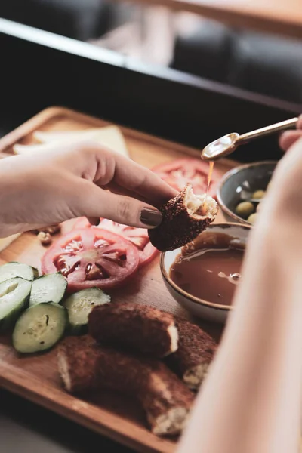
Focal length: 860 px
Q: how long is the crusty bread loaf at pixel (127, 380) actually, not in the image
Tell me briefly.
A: I make the crusty bread loaf at pixel (127, 380) about 9.6 cm.
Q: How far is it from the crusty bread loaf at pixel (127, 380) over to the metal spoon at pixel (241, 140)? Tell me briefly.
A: Roughly 20.6 cm in a straight line.
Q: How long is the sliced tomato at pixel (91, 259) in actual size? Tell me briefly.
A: 7.7 cm.
